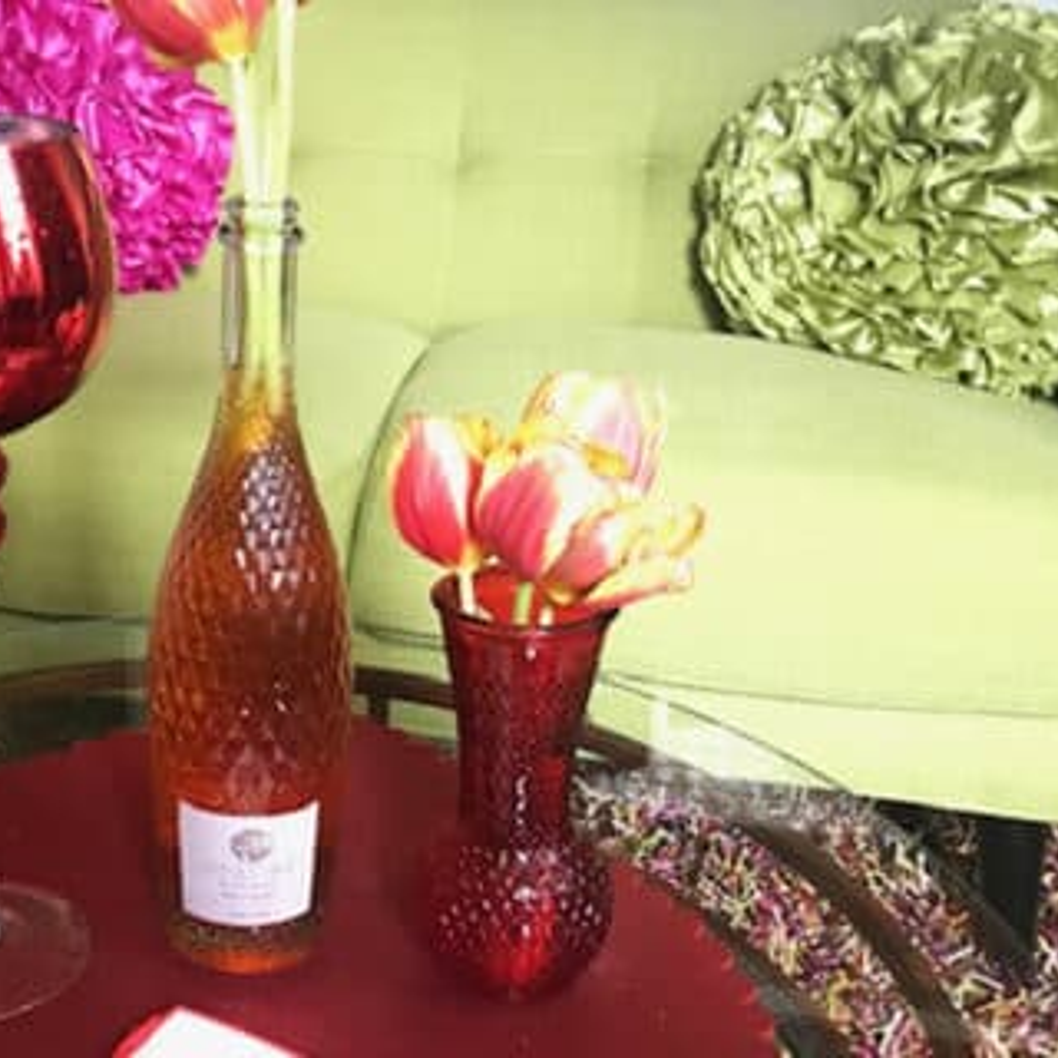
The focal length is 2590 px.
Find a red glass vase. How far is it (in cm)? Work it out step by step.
Pixel: (514, 801)
Opposite edges: (504, 573), (517, 996)
Apparent size = sqrt((517 - 504)^2 + (996 - 573)^2) = 423 px
Real size ≈ 17.8 cm
Distance from the camera = focal length * real size / apparent size = 2590 * 17.8 / 423 = 109.0 cm
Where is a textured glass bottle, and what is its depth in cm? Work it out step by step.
Pixel: (249, 646)
Opposite edges: (243, 970), (262, 203)
Apparent size = sqrt((262 - 243)^2 + (970 - 203)^2) = 767 px
Real size ≈ 32.8 cm
Distance from the camera = focal length * real size / apparent size = 2590 * 32.8 / 767 = 110.8 cm
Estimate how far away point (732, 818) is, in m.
1.374
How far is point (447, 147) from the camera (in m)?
2.248
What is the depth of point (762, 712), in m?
1.728
